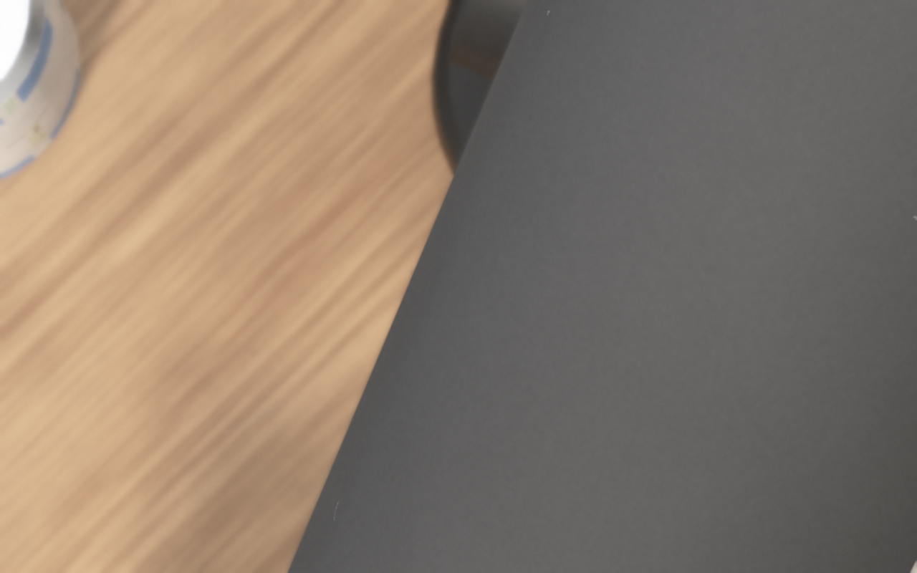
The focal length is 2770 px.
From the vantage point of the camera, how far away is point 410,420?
0.30 meters

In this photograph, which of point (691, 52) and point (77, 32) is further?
point (77, 32)

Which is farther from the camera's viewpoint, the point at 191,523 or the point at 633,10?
the point at 191,523

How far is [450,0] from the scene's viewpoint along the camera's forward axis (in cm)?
81.0

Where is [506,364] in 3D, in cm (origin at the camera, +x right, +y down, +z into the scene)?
(0.5, 0.8, 29.2)

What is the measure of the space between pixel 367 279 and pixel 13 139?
0.392 feet

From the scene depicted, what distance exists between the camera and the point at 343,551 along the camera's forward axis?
31.2 centimetres

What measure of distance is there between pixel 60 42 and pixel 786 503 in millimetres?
513

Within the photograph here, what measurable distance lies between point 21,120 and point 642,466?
0.50 meters

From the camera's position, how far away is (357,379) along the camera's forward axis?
0.83 m

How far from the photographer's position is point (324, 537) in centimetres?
31.8

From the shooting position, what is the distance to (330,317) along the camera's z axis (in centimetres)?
83.3

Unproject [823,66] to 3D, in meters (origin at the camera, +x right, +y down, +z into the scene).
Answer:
(0.036, -0.022, 0.272)

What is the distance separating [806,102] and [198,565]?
0.57m

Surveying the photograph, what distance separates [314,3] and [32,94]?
0.385 ft

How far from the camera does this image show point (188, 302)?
83.1 cm

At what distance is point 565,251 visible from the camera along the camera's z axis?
287 mm

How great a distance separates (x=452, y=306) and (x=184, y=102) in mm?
544

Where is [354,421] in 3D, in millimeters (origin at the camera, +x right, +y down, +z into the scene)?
(-12, 16, 322)

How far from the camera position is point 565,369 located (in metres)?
0.29
